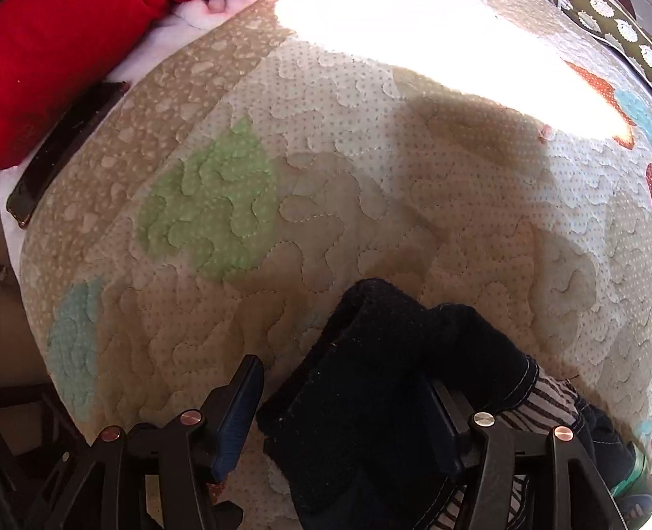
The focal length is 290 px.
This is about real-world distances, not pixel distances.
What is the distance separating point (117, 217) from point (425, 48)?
0.672 ft

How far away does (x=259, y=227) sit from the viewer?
0.123m

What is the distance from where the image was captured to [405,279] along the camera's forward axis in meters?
0.116

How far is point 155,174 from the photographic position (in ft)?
0.431

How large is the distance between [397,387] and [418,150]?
0.103 meters

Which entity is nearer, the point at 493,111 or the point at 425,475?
the point at 425,475

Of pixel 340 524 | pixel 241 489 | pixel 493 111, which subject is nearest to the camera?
pixel 340 524

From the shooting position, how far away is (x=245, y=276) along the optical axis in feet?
0.392

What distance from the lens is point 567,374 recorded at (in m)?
0.099

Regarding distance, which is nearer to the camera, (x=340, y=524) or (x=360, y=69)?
(x=340, y=524)

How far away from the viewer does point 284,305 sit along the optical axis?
0.383 feet

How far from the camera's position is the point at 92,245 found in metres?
0.122

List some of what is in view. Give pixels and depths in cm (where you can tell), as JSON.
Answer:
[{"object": "olive pillow", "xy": [647, 58]}, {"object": "beige dotted quilt", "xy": [387, 186], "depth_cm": 12.2}]

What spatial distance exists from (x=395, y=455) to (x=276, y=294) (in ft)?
0.258

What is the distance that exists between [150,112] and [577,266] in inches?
10.19

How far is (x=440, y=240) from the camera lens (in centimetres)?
11.7

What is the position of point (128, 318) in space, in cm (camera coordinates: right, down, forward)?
(-9.6, 2.4, 11.6)

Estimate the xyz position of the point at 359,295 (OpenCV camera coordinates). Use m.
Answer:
(0.012, 0.011, 0.102)
